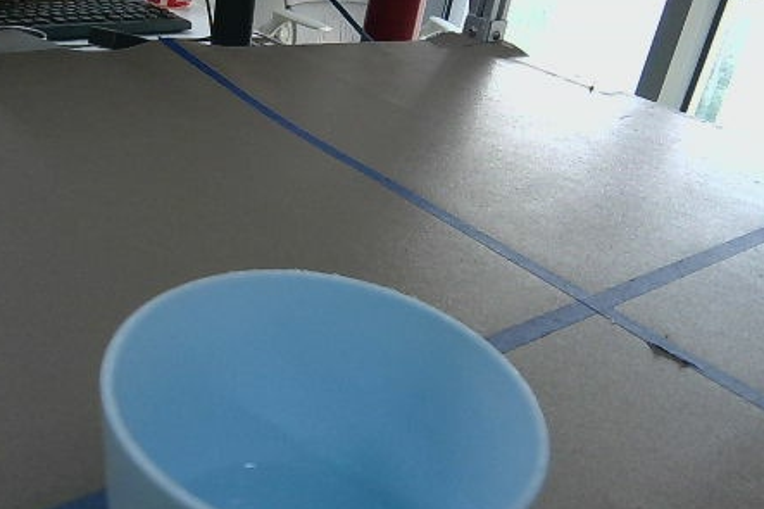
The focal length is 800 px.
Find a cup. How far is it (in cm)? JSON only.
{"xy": [318, 439], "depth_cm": 18.4}
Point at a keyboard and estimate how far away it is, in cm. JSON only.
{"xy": [64, 19], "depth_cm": 98.2}
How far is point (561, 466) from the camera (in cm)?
25.9
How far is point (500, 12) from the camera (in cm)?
84.5
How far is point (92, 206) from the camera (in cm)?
38.0
